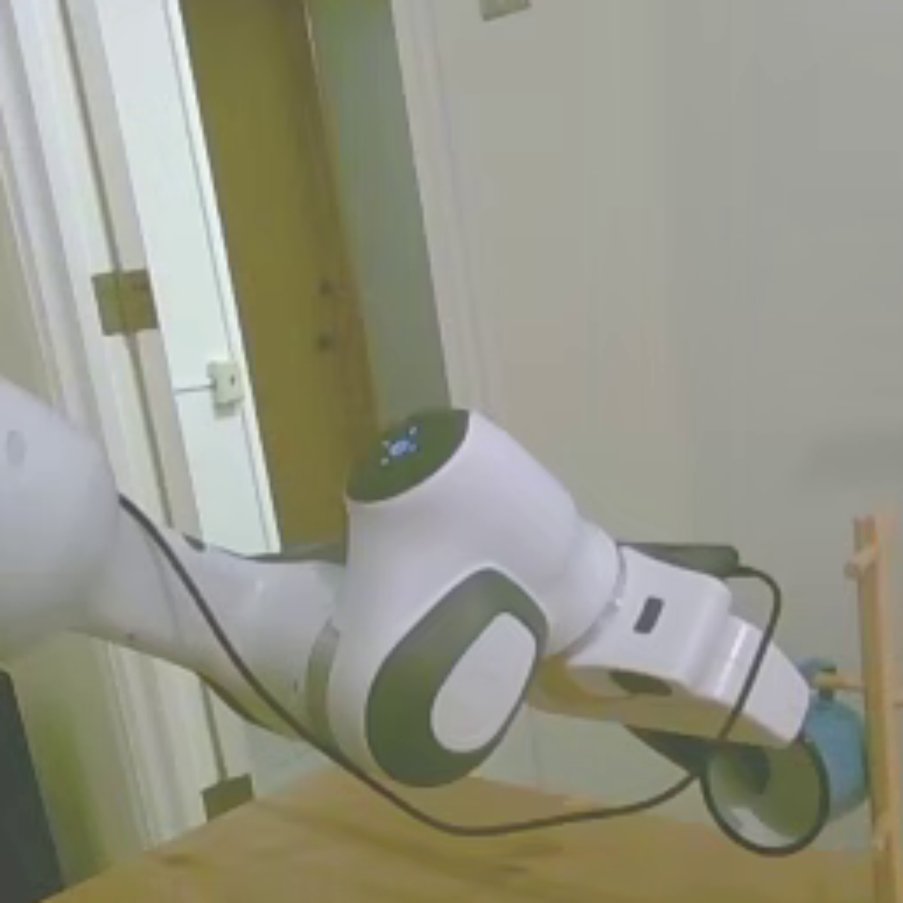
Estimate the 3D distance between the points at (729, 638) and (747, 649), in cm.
1.1
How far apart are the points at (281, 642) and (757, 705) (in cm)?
24.6
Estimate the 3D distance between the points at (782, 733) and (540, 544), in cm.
17.3
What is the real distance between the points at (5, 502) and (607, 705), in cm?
40.6
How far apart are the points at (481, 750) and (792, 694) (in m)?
0.183
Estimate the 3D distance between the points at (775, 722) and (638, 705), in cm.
9.1
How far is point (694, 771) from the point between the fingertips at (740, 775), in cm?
3.0
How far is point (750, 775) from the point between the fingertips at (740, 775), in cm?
4.2
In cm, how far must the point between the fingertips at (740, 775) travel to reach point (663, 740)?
6.4
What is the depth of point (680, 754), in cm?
86.0
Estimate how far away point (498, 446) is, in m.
0.654
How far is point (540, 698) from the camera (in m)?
0.847
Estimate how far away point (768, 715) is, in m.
0.721
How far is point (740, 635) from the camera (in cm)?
71.7
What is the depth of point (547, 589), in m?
0.680
